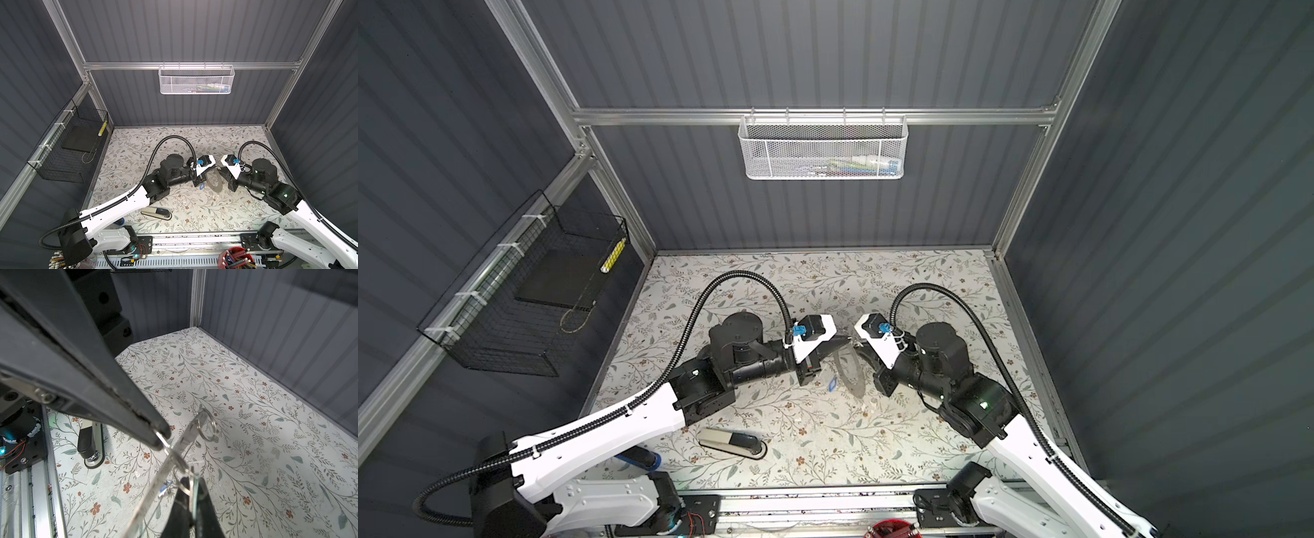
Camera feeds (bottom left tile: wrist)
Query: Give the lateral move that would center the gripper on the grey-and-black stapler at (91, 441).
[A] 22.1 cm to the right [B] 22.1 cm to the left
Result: B
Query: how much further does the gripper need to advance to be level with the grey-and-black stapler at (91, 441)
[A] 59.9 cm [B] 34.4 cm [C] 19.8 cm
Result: C
